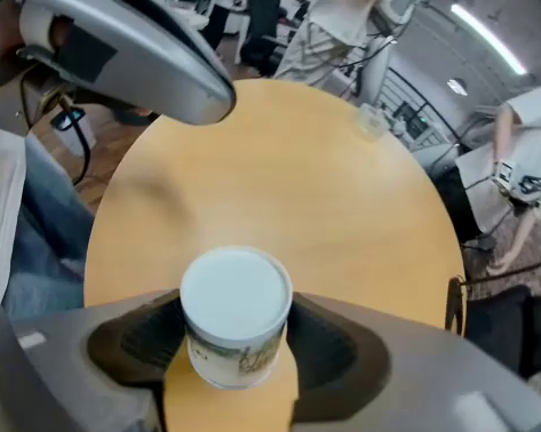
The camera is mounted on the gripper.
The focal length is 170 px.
Question: At what distance from the camera does the cup seen at [235, 310] appear? Use centimeters. Number only.
Answer: 6.9

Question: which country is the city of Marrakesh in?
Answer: Marrakesh is in Morocco.

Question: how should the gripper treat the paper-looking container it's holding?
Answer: Hold it upright with light, even pressure so the sides don't crush.

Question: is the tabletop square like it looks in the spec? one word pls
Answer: Round

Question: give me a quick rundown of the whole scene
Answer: A gripper is holding a white-topped container with a printed side over a light wood table. Another grey device reaches in from the upper left, and people are standing around the table. Behind them is an office-like room with chairs and a ceiling light.

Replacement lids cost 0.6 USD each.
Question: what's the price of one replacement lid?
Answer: One replacement lid costs 0.6 USD.

Question: What is the true 3D distance from point [212, 326] to the cup seen at [235, 310]? Use centimeters. Number only.
Answer: 1.2

